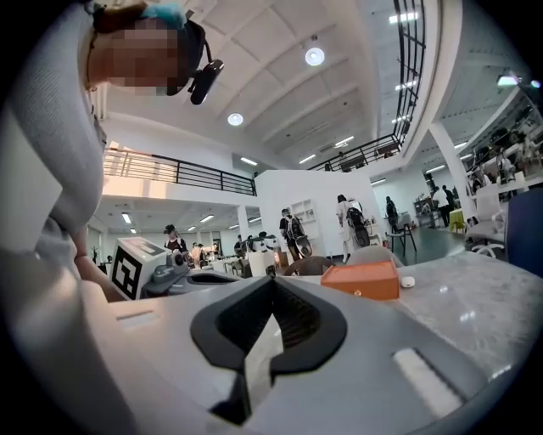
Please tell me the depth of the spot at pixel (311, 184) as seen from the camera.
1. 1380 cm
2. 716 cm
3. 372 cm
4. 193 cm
3. 372 cm
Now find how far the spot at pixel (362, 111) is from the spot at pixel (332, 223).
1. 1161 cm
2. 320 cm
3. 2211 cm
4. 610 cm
4. 610 cm
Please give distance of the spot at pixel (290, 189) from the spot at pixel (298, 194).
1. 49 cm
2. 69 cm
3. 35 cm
3. 35 cm
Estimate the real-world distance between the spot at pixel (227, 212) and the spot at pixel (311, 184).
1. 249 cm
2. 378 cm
2. 378 cm
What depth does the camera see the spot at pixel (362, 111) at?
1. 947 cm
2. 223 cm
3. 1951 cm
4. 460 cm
4. 460 cm
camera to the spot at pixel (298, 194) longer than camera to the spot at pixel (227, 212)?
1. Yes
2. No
2. No
